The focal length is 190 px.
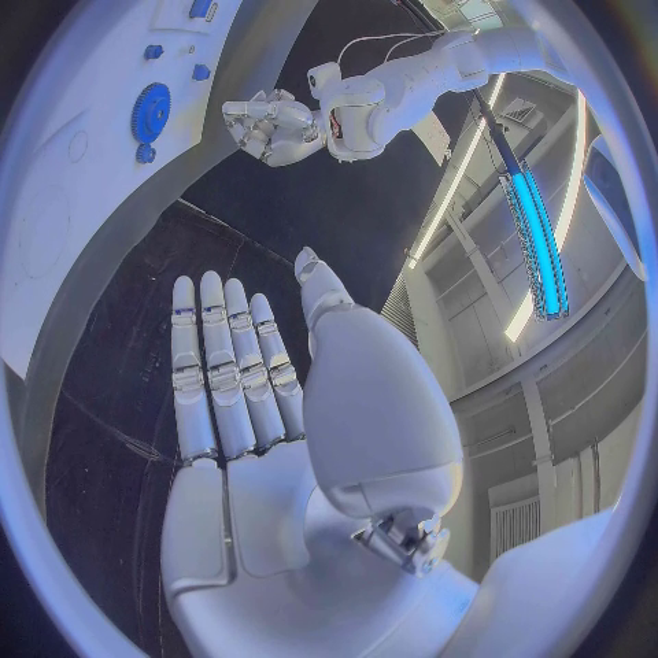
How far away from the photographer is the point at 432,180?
3.040 feet

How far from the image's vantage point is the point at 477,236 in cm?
208.5

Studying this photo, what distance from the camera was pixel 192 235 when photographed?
0.725 m

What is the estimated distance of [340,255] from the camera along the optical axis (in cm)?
107.2

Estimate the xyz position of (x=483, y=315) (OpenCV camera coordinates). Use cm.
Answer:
(225.8, -14.2, 202.3)

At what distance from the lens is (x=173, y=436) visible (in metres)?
0.500

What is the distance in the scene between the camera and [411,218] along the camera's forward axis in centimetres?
104.1

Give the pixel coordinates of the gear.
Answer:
(148, 108)

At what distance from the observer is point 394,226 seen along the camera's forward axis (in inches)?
41.29

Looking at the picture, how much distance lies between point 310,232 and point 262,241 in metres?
0.268

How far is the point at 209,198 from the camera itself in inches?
30.23

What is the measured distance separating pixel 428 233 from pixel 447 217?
0.555 metres

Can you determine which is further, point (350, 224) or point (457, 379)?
point (457, 379)

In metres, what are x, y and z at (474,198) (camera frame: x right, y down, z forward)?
(2.540, -1.743, 2.164)

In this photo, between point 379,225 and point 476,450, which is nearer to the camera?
point 379,225

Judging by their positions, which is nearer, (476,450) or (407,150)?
(407,150)

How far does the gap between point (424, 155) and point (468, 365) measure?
2.283 meters

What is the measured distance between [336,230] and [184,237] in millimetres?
801
